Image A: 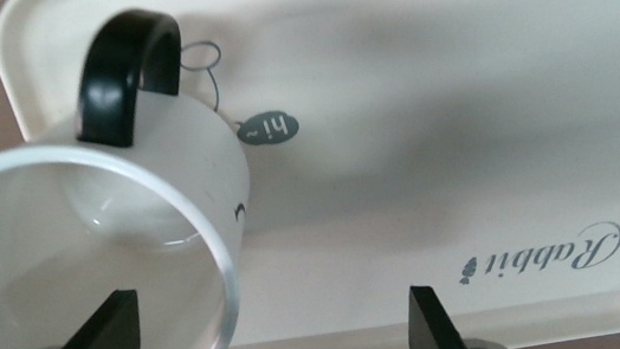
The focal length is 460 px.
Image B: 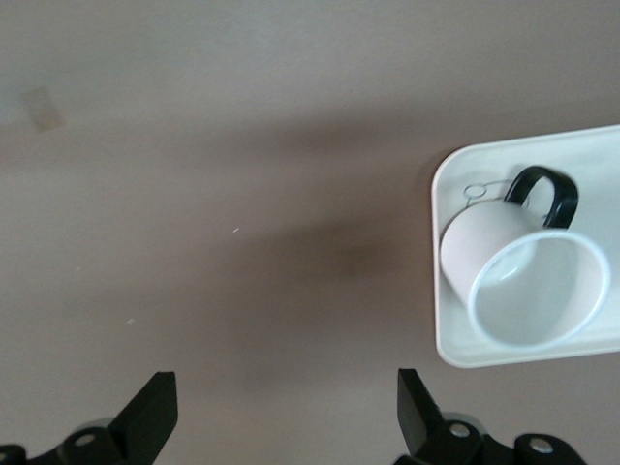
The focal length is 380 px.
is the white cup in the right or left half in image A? left
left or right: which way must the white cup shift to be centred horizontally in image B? left
